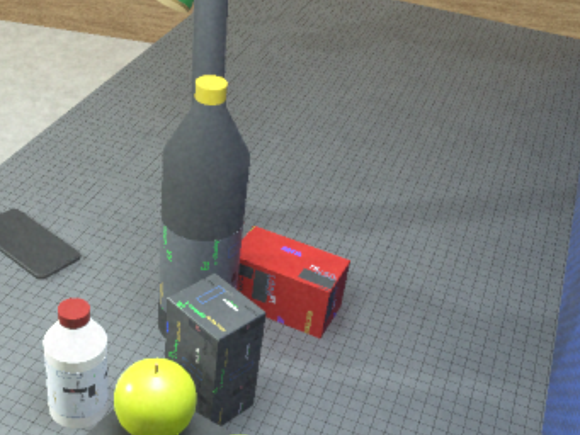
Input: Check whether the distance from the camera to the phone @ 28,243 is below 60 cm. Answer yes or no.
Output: no
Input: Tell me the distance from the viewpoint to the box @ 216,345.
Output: 75.8 cm
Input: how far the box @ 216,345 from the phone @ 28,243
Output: 38.7 cm
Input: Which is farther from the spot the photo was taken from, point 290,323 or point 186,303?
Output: point 290,323
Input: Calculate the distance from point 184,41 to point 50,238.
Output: 66.8 cm
